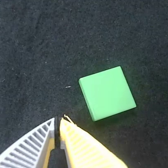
Prompt: To pick up the green square near (107, 92), how wide is it across, in cm? Round it. Tell me briefly.
Response: 4 centimetres

Prompt: Compute the depth of the green square near (107, 92) in camera coordinates. Give it in cm. Round it. Answer in a sentence.
Response: I'd estimate 14 centimetres.

